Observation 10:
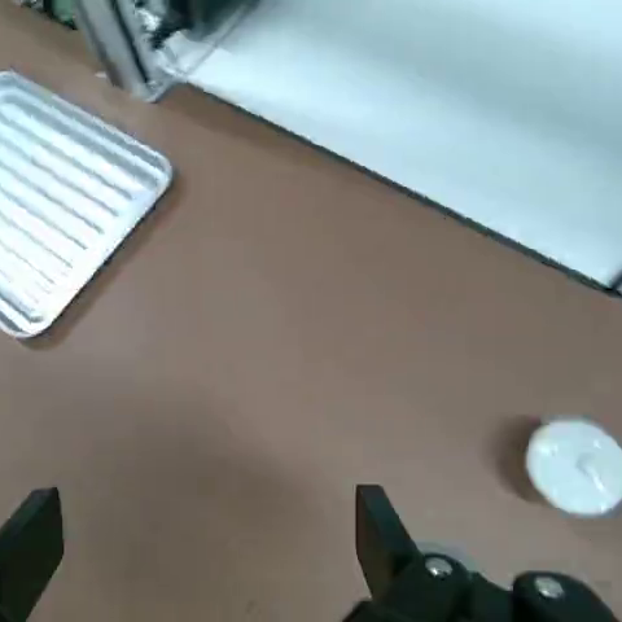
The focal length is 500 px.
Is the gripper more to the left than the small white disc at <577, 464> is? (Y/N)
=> Y
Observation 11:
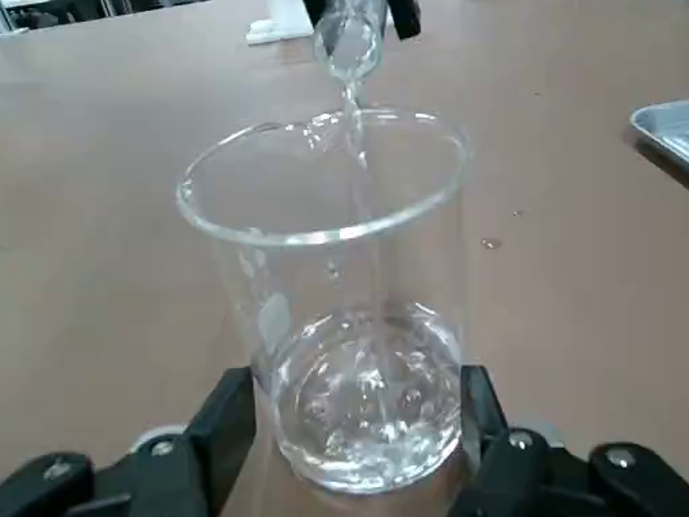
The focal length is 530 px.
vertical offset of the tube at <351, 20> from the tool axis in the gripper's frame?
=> Estimate: 112 millimetres up.
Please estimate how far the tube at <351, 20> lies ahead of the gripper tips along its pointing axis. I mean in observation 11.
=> I'd say 37 millimetres.
